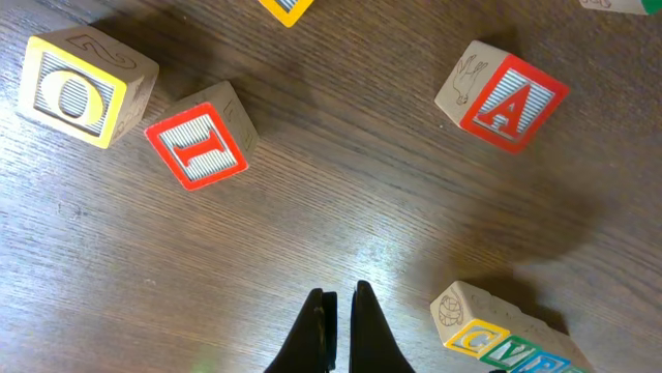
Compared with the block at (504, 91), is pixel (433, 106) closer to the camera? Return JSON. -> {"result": false}
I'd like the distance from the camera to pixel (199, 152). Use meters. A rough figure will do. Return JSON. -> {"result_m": 0.13}
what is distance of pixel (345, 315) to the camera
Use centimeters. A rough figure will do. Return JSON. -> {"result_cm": 23}
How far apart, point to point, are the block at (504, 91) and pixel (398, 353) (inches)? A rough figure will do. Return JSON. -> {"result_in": 4}
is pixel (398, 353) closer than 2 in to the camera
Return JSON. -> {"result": false}
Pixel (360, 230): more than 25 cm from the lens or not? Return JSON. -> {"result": false}
